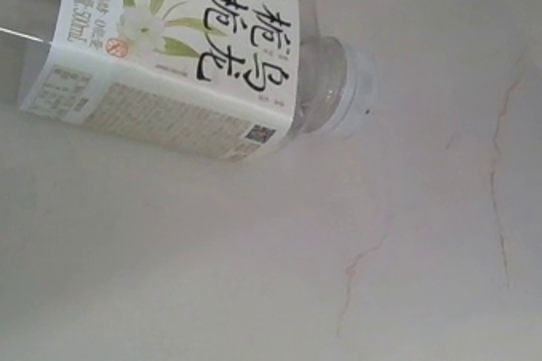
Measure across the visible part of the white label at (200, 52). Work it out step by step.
Actual size ≈ 7.8 cm
Edge pixels: (62, 4), (296, 85)
Size in pixels = sqrt((296 - 62)^2 + (85 - 4)^2) = 248 px
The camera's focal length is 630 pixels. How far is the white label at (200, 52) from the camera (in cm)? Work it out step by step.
Distance from the camera = focal length * actual size / size in pixels = 630 * 7.8 / 248 = 19.8 cm
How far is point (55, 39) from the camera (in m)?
0.172
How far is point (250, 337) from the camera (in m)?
0.227
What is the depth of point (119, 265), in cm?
20.8
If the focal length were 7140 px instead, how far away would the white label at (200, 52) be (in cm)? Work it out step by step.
Distance from the camera = focal length * actual size / size in pixels = 7140 * 7.8 / 248 = 224.6 cm
